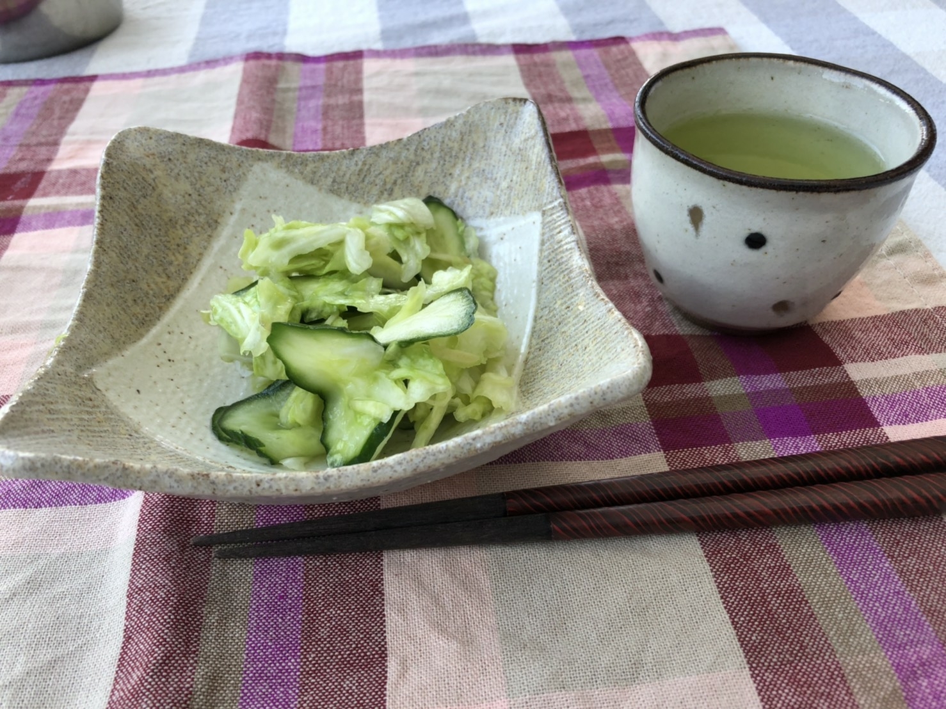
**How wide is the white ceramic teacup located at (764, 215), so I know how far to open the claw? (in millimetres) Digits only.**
88

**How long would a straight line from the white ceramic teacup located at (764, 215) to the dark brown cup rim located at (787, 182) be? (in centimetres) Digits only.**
1.1

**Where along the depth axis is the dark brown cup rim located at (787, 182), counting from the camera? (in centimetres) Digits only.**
23.6

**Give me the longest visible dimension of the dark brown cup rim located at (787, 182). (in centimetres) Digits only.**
7.8

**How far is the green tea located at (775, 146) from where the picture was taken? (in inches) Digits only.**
11.3

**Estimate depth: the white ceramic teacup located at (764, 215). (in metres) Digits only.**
0.244

